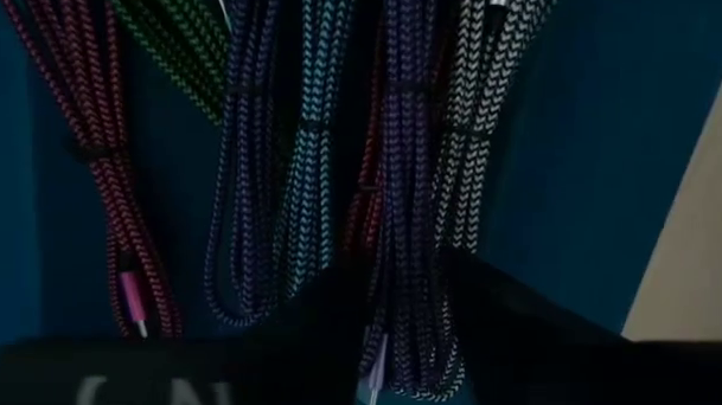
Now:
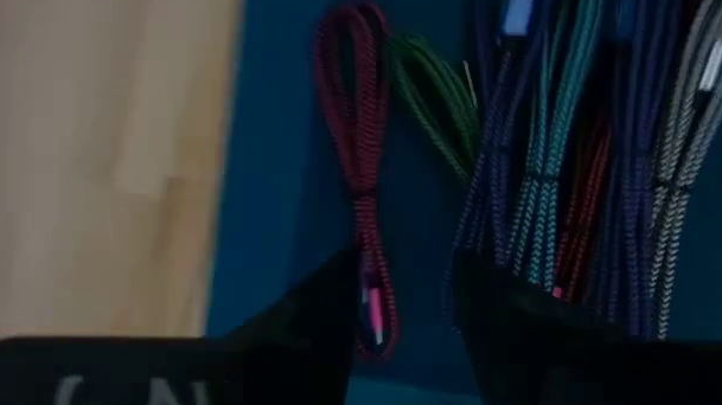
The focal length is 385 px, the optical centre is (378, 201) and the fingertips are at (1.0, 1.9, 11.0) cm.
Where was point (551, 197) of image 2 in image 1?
[321, 150]
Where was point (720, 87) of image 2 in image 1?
[516, 0]
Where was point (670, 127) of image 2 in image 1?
[460, 55]
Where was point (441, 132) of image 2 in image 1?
[176, 62]
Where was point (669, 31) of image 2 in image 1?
out of view
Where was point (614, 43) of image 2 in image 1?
out of view
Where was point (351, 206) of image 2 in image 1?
[90, 171]
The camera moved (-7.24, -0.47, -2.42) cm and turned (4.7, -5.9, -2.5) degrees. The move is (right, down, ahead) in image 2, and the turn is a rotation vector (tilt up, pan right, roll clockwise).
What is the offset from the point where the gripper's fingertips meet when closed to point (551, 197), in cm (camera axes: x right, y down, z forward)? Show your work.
Match in image 1: (321, 150)
Lens distortion: small
Without the rotation = (321, 150) rotated by (-4.7, 5.9, 2.5) degrees = (363, 181)
Disparity in x = 363 - 551 = -188 px
Pixels from centre = 363 - 378 = -15 px
Depth = (focal length × move right - pixels from centre × move ahead) / disparity = (385 × (-7.24) - (-15) × (-2.42)) / (-188) = (-2787.4 - 36.3) / (-188) = -2823.7 / (-188) = 15.0 cm
Right of the camera = (x - centre x) × depth / focal length = (551 - 378) × 15.0 / 385 = 6.7 cm
Down from the camera = (y - centre y) × depth / focal length = (197 - 201) × 15.0 / 385 = -0.2 cm
Offset = (right, down, depth) - fingertips = (6.7, -0.2, 15.0) - (1.0, 1.9, 11.0) = (5.7, -2.1, 4.0) cm
Would the fingertips close on that exact spot? no
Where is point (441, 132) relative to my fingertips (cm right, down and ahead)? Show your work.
Match in image 1: (176, 62)
Lens distortion: small
Without the rotation = (176, 62) rotated by (-4.7, 5.9, 2.5) degrees = (234, 95)
Disparity in x = 234 - 441 = -207 px
Pixels from centre = 234 - 378 = -144 px
Depth = (focal length × move right - pixels from centre × move ahead) / disparity = (385 × (-7.24) - (-144) × (-2.42)) / (-207) = (-2787.4 - 348.48) / (-207) = -3135.88 / (-207) = 15.1 cm
Right of the camera = (x - centre x) × depth / focal length = (441 - 378) × 15.1 / 385 = 2.5 cm
Down from the camera = (y - centre y) × depth / focal length = (132 - 201) × 15.1 / 385 = -2.7 cm
Offset = (right, down, depth) - fingertips = (2.5, -2.7, 15.1) - (1.0, 1.9, 11.0) = (1.5, -4.6, 4.1) cm
Would the fingertips close on that exact spot? no
